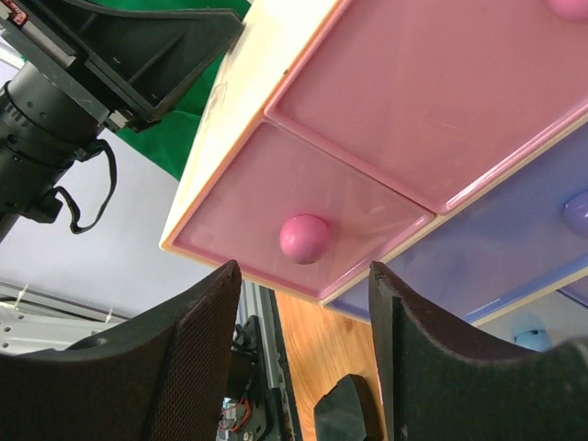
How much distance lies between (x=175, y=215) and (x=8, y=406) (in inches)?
4.71

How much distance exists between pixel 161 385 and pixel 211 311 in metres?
0.033

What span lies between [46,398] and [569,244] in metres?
0.182

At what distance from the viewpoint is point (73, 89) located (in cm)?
24.0

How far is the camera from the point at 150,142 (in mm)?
394

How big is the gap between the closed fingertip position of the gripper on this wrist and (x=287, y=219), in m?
0.021

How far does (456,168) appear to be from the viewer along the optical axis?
127mm

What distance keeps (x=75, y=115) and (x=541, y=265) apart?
281 mm

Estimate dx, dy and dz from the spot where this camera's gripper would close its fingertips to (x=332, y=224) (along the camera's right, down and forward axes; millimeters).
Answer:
(10, -17, 2)

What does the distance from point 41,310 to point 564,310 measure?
82.7 centimetres

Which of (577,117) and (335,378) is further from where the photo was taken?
(335,378)

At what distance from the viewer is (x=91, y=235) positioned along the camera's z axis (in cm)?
74.7

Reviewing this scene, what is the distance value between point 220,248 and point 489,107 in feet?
0.367

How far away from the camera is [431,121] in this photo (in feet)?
0.378

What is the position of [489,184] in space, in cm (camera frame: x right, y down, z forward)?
(6.6, -1.2, 12.9)

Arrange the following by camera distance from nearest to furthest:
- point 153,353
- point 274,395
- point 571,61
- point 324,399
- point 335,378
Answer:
point 153,353, point 571,61, point 324,399, point 335,378, point 274,395

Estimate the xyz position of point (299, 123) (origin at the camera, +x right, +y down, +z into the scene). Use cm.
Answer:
(0.2, -2.9, 11.8)

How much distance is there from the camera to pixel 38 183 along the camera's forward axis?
0.936 feet

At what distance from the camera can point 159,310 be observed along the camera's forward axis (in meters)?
0.098

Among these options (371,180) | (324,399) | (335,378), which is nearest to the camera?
(371,180)

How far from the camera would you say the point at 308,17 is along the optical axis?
0.359 feet

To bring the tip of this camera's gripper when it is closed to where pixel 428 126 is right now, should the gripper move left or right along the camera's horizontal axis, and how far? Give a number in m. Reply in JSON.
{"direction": "right", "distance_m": 0.036}

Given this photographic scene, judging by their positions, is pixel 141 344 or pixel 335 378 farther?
pixel 335 378

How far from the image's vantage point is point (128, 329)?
8.6cm

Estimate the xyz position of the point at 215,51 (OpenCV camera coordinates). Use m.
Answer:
(-0.050, -0.108, 0.256)

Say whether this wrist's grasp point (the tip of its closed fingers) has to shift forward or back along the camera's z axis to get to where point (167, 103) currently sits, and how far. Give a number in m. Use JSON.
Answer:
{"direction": "forward", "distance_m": 0.109}
